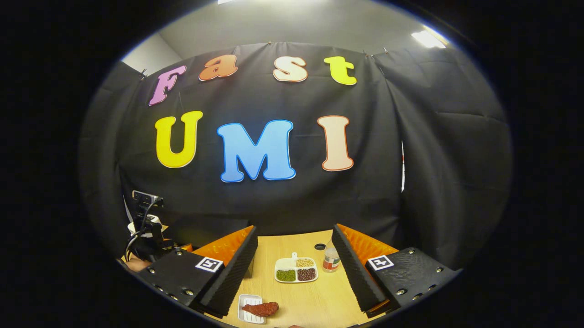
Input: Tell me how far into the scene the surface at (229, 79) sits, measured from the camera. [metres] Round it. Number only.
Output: 0.56
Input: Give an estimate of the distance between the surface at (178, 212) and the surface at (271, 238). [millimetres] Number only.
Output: 536
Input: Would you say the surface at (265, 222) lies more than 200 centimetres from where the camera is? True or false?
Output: false
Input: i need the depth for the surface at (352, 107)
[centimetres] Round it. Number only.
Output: 66
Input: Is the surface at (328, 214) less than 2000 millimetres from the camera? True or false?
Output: true
